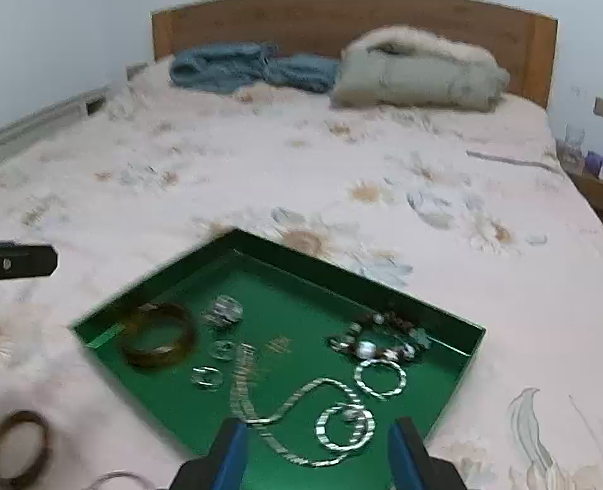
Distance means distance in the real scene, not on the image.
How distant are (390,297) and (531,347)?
0.476 ft

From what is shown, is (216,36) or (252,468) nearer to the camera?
(252,468)

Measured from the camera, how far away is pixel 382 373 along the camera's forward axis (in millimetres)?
294

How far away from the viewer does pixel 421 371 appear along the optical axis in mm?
294

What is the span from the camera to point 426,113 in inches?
43.42

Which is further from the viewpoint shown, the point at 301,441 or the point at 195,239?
the point at 195,239

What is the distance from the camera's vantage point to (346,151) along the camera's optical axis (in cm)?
81.8

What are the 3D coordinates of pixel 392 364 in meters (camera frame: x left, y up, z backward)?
(-0.075, -0.096, -0.298)

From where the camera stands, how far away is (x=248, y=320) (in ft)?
1.176

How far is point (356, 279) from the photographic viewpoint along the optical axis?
0.364 m

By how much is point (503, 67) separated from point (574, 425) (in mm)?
1542

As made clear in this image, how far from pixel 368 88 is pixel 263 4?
851mm

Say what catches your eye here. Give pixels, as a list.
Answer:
- beaded bracelet [380, 341]
- dark brown bangle [19, 451]
- silver chain necklace [305, 410]
- amber bangle [158, 335]
- thin silver ring [113, 489]

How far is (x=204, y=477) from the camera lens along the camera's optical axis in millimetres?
78

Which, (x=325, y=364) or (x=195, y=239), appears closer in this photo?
(x=325, y=364)

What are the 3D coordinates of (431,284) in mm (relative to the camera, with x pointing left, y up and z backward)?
(-138, -39, -397)

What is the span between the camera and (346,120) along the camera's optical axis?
42.04 inches

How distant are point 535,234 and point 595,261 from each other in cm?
10.5
